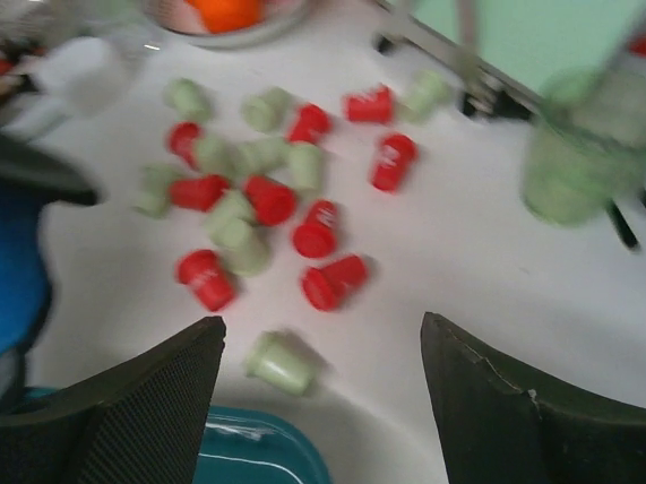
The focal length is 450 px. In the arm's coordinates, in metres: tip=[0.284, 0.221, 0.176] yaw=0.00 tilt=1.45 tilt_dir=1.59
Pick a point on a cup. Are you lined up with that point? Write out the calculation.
Cup: pixel (604, 123)
Where the gripper would land if it went straight down: (344, 439)
Error right in the image ≈ 0.206 m
Error up in the image ≈ 0.211 m
Image right, in the arm's axes = (cos(yaw), sin(yaw)) = (cos(0.00), sin(0.00)) = (1.000, 0.000)
Image up, in the arm's axes = (-sin(yaw), cos(yaw)) = (0.000, 1.000)
Move = error right × image right + error up × image up = 0.206 × (1.000, 0.000) + 0.211 × (0.000, 1.000) = (0.206, 0.211) m
Goal = tip + move = (0.284, 0.221) + (0.206, 0.211) = (0.490, 0.432) m
Distance to move = √(0.206² + 0.211²) = 0.295 m
Lined up (within 0.02 m)? 0.295 ≥ 0.02, so no
